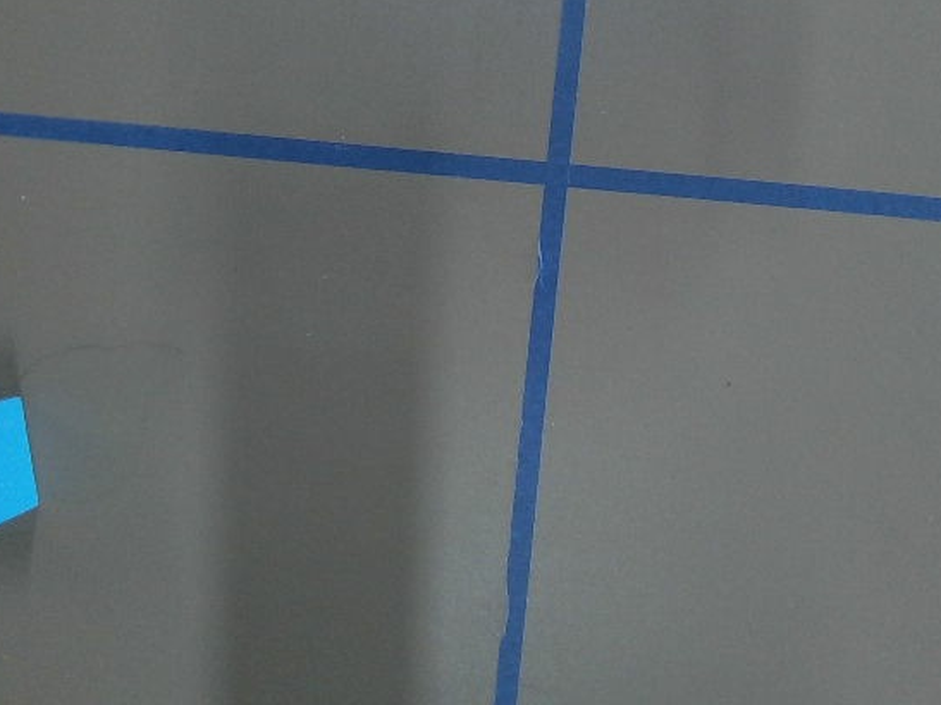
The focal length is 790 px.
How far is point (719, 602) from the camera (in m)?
0.36
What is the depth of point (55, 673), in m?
0.36
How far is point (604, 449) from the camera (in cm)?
35.4
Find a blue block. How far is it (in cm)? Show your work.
Pixel: (4, 463)
Endpoints: (6, 399), (6, 520)
Apparent size = 520 - 399 = 121 px
True size ~ 5.1 cm
Depth = focal length * true size / apparent size = 790 * 5.1 / 121 = 33.3 cm
